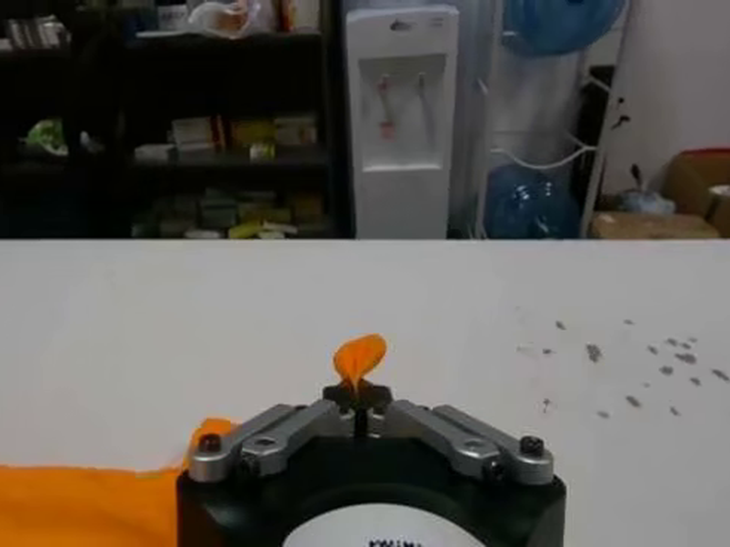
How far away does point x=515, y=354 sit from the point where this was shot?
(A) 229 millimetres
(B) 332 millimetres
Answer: (B) 332 millimetres
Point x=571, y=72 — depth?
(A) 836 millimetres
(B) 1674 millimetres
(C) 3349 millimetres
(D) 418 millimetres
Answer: (B) 1674 millimetres
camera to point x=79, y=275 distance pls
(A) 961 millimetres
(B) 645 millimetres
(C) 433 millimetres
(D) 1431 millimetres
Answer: (C) 433 millimetres
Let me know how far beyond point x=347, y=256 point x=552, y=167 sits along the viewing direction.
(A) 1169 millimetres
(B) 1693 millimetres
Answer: (A) 1169 millimetres
